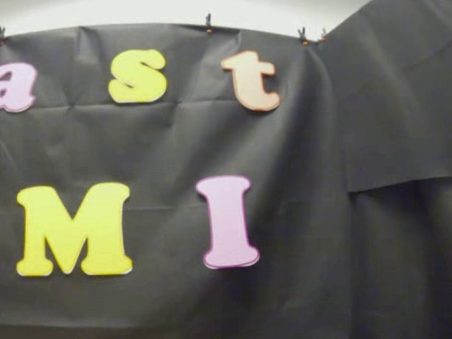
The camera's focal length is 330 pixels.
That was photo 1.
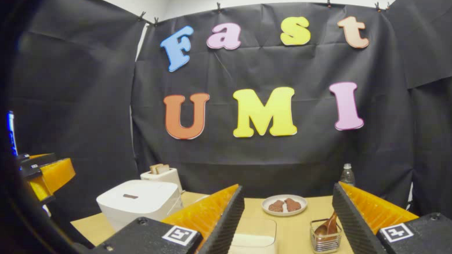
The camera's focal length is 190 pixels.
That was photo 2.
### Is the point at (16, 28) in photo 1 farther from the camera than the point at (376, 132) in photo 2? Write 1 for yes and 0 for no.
1

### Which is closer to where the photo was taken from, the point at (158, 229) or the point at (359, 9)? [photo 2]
point at (158, 229)

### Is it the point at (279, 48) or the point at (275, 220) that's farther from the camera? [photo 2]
point at (279, 48)

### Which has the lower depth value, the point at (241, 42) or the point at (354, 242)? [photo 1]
point at (354, 242)

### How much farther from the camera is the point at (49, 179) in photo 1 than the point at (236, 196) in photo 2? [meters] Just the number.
0.720

